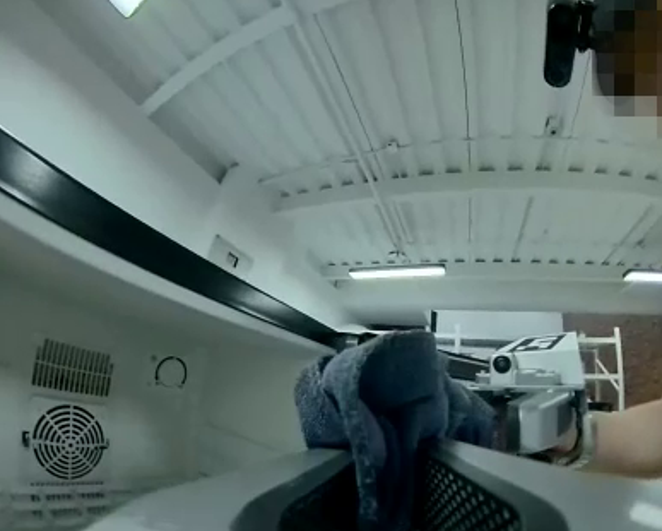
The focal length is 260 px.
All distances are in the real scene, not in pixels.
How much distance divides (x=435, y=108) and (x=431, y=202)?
3.126 feet

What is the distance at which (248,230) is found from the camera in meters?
2.609

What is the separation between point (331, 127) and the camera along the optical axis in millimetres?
1943

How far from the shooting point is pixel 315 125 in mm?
1958

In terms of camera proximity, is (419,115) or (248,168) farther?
(248,168)

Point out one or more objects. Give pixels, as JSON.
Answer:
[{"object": "cloth", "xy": [384, 377]}]

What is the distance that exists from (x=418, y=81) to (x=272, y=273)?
220.3 cm

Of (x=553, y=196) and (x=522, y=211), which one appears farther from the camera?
(x=522, y=211)

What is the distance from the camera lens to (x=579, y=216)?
174.0 centimetres

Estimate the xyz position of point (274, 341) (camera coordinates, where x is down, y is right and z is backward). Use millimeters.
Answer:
(66, -51, -225)

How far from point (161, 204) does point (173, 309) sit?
2263 mm

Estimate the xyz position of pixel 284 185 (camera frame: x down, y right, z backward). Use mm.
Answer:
(-812, -479, -2684)

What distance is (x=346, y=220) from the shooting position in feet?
9.439

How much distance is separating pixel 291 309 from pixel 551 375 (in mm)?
229

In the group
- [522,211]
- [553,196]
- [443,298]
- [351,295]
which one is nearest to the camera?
[553,196]

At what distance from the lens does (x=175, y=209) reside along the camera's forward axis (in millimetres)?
2066

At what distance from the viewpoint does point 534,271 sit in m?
2.586

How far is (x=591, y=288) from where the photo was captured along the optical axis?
2.269m
